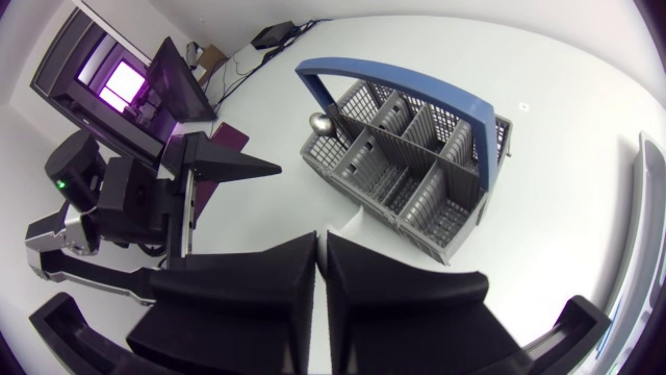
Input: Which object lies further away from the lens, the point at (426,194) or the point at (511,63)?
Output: That would be the point at (511,63).
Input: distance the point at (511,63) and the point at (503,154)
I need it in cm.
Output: 31.5 centimetres
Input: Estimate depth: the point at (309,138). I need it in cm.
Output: Maybe 31.5 centimetres.
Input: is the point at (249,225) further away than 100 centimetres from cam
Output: No.
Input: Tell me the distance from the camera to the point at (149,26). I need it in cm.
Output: Looks like 155.7 centimetres.
